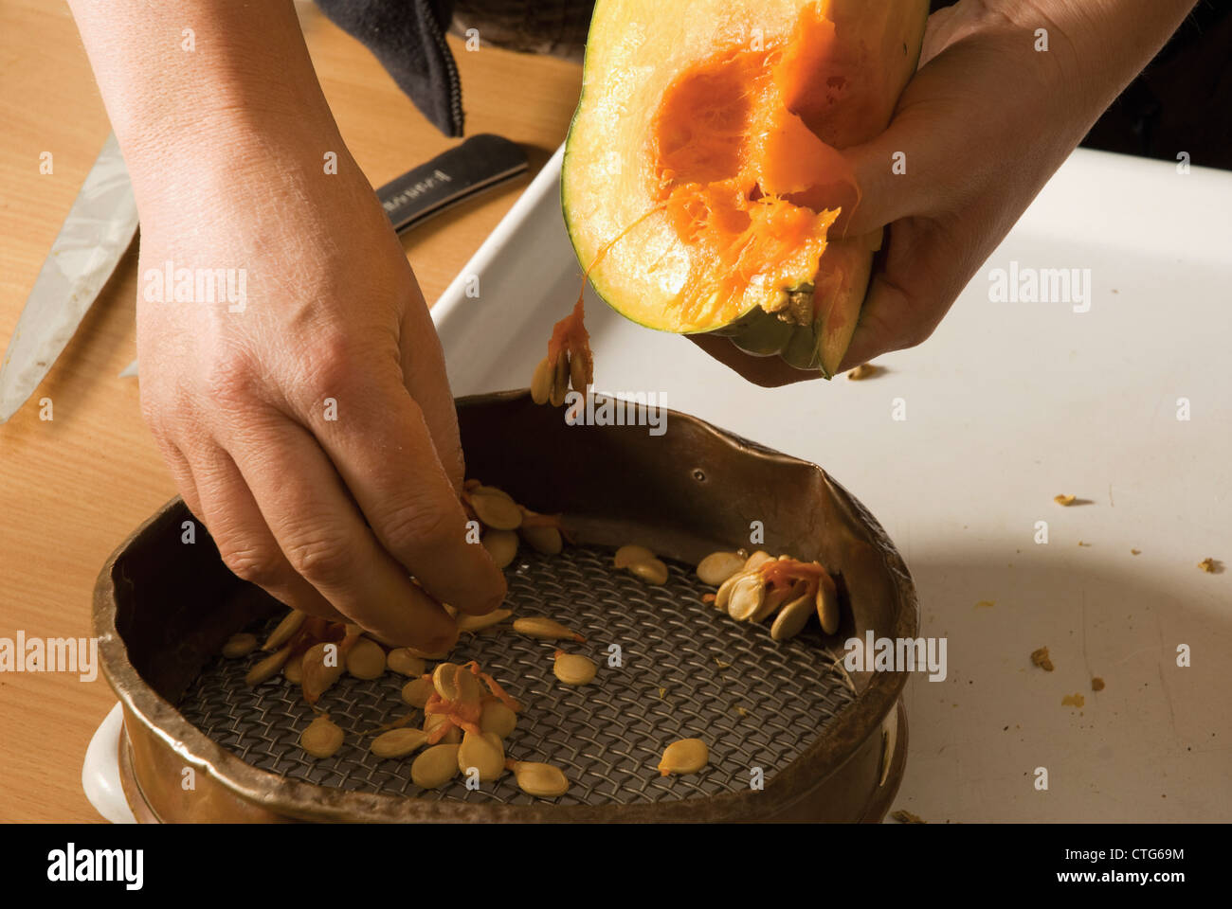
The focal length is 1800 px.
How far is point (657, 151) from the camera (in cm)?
54.7
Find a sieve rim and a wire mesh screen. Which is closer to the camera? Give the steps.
Sieve rim: at (419, 808), depth ≈ 47.3 cm
Wire mesh screen: at (558, 720), depth ≈ 57.2 cm
Depths: 47.3 < 57.2
Answer: sieve rim
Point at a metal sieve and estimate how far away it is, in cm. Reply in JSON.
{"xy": [582, 590], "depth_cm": 62.4}
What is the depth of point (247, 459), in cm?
50.2
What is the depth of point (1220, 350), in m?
0.759
